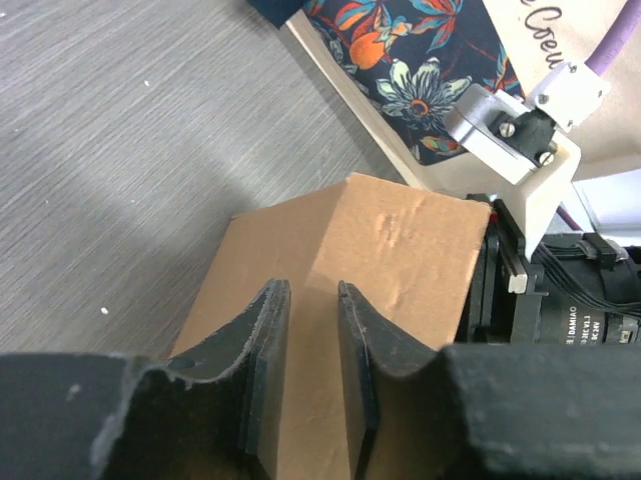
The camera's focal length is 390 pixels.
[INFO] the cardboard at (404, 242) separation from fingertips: 4.4 centimetres
